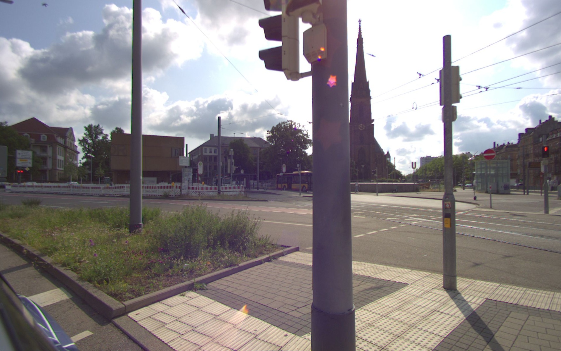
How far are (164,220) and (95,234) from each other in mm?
1641

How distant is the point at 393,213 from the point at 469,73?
12990mm

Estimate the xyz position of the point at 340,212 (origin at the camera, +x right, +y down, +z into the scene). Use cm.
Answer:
(307, 175, 1397)

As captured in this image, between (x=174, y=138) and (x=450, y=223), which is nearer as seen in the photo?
(x=450, y=223)

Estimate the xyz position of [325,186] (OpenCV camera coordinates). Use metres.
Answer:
(6.32, 1.50, 37.26)

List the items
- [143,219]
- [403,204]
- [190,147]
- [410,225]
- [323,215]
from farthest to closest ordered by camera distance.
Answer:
[190,147]
[403,204]
[323,215]
[410,225]
[143,219]

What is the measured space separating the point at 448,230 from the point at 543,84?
19.2ft

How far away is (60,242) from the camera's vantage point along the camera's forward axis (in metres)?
5.83

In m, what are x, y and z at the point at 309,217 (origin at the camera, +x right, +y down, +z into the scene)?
(1.36, 1.70, 11.84)

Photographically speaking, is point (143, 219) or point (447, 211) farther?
point (447, 211)

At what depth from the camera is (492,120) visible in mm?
1551

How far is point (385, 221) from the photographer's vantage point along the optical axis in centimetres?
1064

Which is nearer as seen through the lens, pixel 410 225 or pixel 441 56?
pixel 441 56

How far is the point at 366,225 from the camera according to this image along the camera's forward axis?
9.60m

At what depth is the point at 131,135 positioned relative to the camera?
3759 cm

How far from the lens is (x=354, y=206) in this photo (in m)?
17.5

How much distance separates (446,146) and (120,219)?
7983 millimetres

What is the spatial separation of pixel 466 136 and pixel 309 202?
64.8 feet

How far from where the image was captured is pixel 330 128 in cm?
3067

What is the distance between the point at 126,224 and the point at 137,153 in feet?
110

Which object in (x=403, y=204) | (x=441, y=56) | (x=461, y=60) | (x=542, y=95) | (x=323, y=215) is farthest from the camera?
(x=403, y=204)

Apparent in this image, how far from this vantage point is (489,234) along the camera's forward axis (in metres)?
7.96

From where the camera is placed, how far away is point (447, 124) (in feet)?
5.36
